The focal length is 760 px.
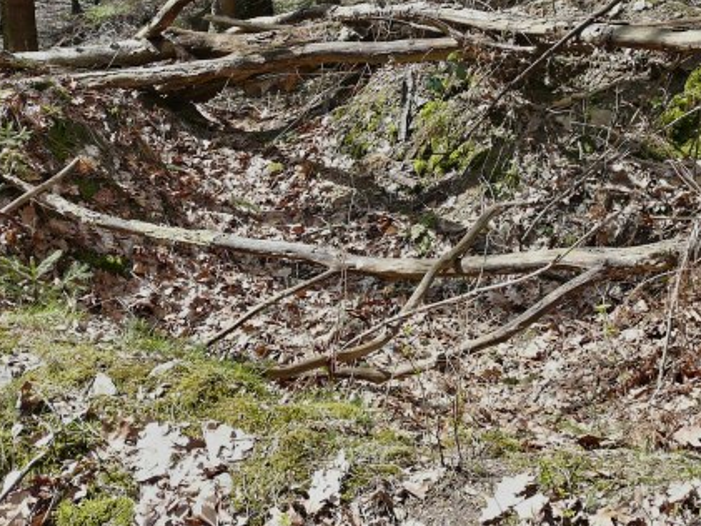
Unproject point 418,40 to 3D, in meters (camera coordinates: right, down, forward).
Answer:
(0.62, -2.01, 6.69)

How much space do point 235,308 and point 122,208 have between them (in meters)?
1.49

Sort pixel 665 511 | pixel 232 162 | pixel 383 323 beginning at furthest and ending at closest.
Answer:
pixel 232 162
pixel 383 323
pixel 665 511

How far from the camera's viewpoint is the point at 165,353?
4.30m

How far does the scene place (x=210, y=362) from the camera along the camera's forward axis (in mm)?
4273

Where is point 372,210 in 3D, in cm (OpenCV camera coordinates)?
(20, -51, 721)

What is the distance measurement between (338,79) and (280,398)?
582 cm

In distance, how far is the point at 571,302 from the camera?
5572mm

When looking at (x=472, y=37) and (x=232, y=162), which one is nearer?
(x=472, y=37)

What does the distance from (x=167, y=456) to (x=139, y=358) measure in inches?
30.9

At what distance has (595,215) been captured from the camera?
6.04m

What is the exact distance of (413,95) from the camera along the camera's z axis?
7870 millimetres

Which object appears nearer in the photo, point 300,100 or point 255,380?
point 255,380

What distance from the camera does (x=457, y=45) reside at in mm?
6552

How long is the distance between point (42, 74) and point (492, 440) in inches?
247

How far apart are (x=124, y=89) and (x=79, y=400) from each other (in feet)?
17.0

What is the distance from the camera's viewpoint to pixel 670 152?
610cm

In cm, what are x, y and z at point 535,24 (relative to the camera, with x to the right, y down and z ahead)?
(156, -202, 625)

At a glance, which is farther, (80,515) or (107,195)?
(107,195)

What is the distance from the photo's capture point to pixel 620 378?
4.57 metres

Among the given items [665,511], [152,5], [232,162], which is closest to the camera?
[665,511]

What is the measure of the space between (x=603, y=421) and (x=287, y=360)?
2.13 m

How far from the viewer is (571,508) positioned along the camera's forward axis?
9.84 ft
